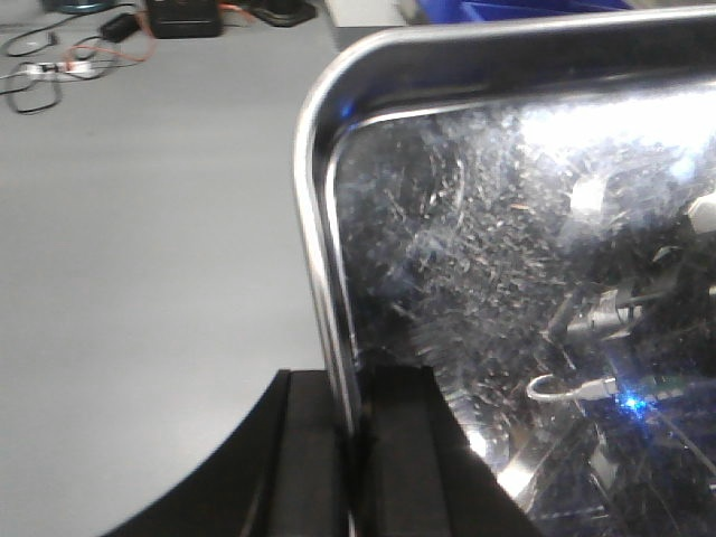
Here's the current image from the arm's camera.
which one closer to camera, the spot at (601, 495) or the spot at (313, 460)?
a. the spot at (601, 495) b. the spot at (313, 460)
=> b
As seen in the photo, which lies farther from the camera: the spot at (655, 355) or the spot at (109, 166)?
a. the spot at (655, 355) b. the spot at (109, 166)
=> b
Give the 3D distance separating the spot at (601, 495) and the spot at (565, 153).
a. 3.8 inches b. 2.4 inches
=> a
